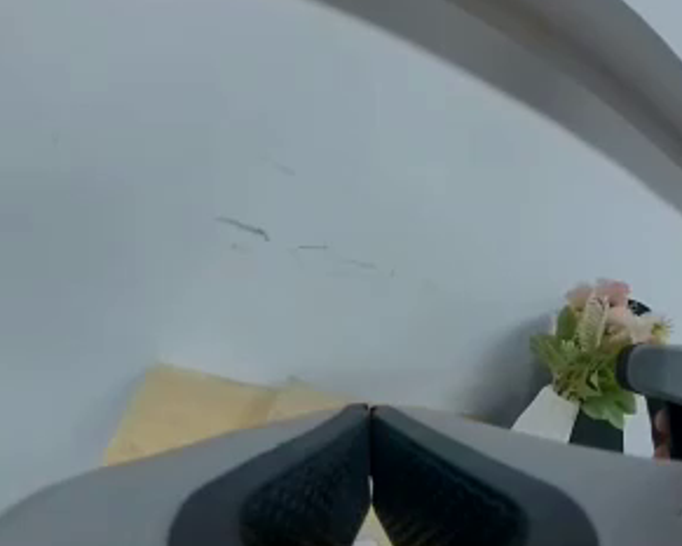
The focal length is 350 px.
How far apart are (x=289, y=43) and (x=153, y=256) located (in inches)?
15.10

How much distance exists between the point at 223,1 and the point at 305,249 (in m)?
0.401

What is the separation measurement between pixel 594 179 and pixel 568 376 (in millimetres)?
476

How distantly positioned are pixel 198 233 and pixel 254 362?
23.3cm

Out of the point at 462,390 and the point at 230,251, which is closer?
the point at 230,251

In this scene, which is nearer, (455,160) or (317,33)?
(317,33)

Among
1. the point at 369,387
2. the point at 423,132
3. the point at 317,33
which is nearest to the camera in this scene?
the point at 317,33

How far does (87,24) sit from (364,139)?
47.1 centimetres

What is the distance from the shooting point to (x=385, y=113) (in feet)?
1.679

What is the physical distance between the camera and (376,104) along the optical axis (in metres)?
0.505

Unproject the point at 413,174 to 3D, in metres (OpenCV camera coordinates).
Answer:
(0.117, -0.159, 0.547)

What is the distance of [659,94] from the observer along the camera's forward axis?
0.506m

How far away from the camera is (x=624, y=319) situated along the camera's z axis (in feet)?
1.093

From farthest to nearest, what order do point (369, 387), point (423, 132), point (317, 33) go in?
1. point (369, 387)
2. point (423, 132)
3. point (317, 33)

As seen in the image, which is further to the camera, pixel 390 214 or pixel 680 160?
pixel 680 160

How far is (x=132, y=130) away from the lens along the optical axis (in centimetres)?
46.2

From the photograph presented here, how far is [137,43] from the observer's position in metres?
0.425

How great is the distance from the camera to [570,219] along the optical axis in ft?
2.046

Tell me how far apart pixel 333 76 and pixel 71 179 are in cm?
43.4

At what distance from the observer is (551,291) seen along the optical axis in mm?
660

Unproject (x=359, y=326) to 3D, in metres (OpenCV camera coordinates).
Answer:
(0.032, 0.093, 0.606)

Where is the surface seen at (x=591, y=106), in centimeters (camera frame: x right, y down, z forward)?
(50.5, -33.0, 56.5)

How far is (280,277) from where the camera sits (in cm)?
56.1
